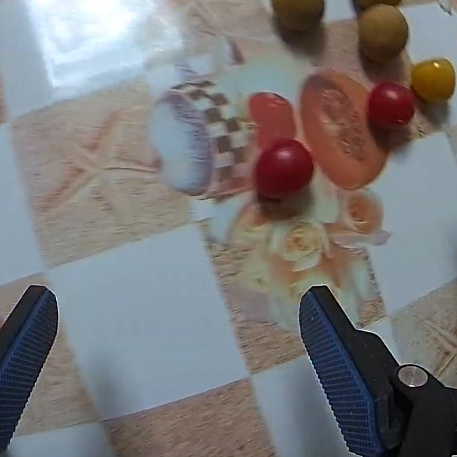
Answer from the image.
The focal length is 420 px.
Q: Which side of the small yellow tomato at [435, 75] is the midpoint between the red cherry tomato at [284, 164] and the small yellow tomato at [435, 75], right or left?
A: left
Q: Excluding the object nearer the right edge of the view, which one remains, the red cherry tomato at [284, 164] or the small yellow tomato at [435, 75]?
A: the red cherry tomato
